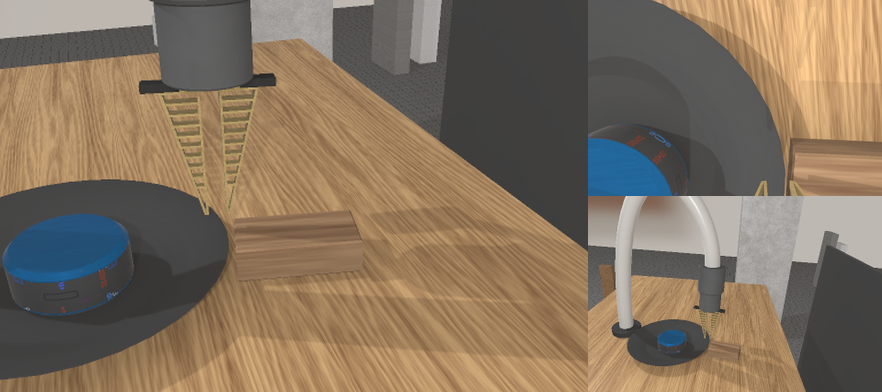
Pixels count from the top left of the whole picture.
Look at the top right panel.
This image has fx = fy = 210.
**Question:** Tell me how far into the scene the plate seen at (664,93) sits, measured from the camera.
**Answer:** 145 mm or so.

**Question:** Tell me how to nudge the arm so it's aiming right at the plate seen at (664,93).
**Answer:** The offset is 78 mm to the left and 48 mm up.

